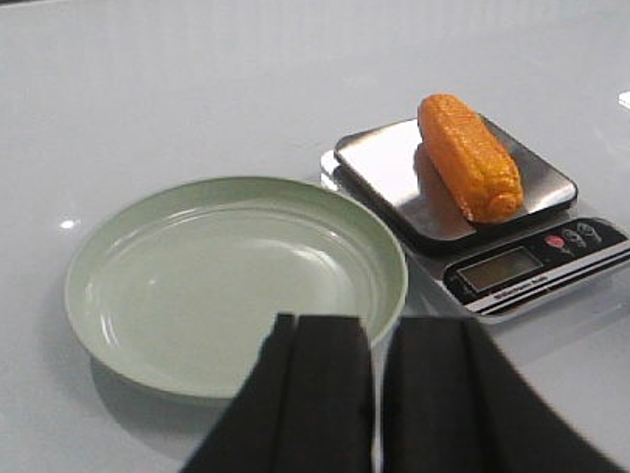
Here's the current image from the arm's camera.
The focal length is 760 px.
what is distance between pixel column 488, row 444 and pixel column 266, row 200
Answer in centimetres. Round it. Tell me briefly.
Roughly 46 cm in a straight line.

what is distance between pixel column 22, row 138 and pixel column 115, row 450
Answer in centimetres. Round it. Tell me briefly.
Roughly 33 cm in a straight line.

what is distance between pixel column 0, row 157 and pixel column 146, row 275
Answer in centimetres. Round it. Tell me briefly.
Roughly 20 cm in a straight line.

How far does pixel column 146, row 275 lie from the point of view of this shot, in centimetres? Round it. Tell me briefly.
49 cm, roughly.

